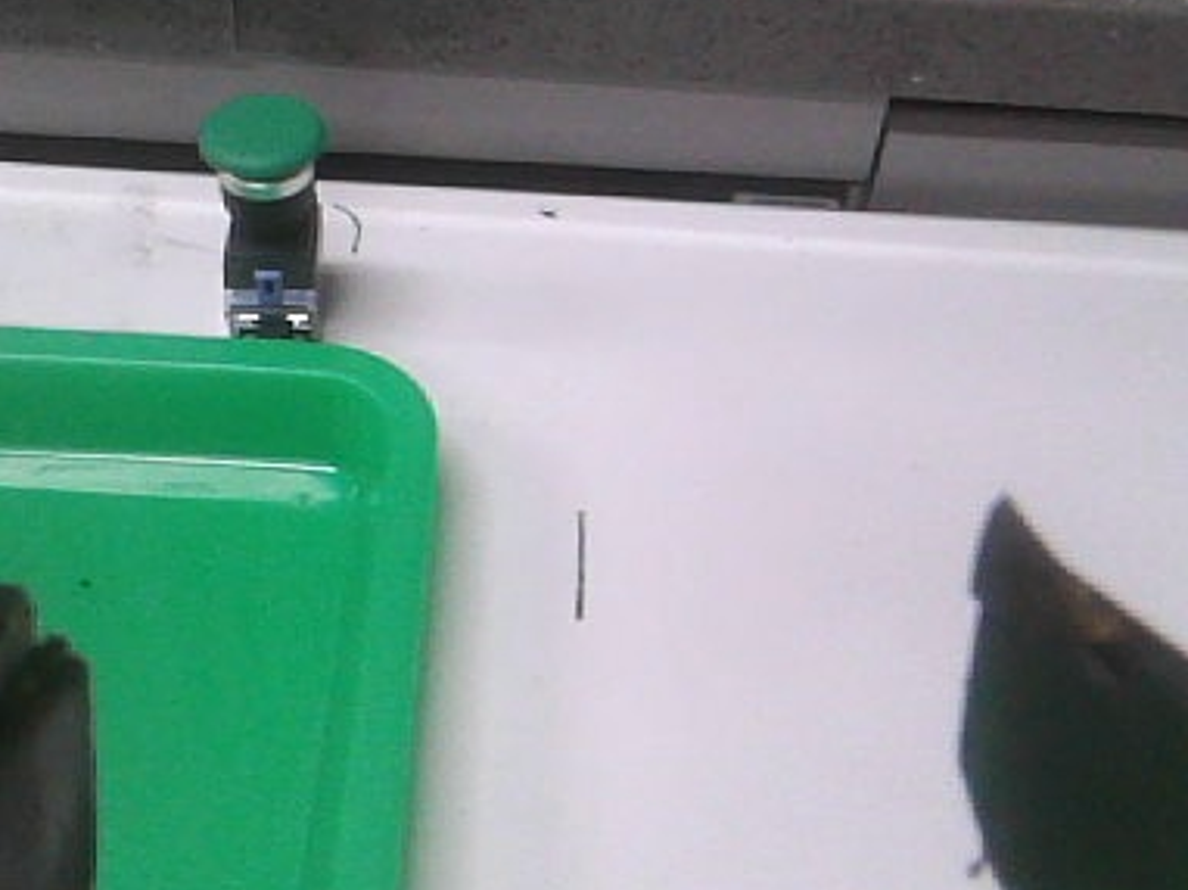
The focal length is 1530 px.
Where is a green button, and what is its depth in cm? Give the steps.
Position in the image: (262, 138)
Edges: (200, 138), (324, 138)
Apparent size = 324 - 200 = 124 px
True size ≈ 3.7 cm
Depth = focal length × true size / apparent size = 1530 × 3.7 / 124 = 45.7 cm
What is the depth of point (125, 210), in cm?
54.5
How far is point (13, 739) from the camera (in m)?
0.102
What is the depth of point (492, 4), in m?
0.501
